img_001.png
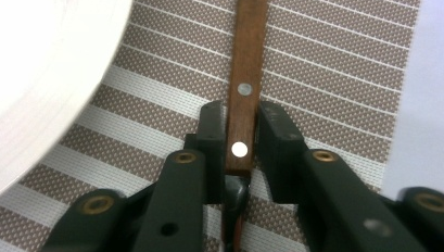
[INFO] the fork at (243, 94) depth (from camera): 9.9 cm
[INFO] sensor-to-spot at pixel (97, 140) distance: 11.2 cm
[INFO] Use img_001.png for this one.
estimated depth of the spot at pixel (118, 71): 12.0 cm
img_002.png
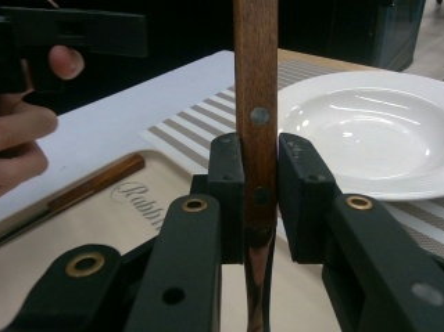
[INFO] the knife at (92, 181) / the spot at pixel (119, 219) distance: 6.1 cm
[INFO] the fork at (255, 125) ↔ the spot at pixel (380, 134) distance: 25.1 cm
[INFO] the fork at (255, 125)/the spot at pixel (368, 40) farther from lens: the spot at pixel (368, 40)
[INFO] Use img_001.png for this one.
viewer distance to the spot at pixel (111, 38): 8.4 cm
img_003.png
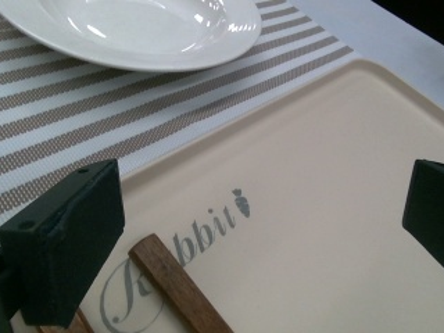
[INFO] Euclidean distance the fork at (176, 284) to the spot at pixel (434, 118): 31.0 cm
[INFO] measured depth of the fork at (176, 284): 14.0 cm
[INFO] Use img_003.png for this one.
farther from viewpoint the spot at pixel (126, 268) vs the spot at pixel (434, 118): the spot at pixel (434, 118)
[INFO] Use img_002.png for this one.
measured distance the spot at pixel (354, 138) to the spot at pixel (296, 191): 25.2 cm
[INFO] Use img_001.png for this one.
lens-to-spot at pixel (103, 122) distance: 11.4 cm
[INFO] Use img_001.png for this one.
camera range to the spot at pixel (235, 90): 9.9 cm
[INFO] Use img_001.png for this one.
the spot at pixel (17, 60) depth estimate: 11.5 cm
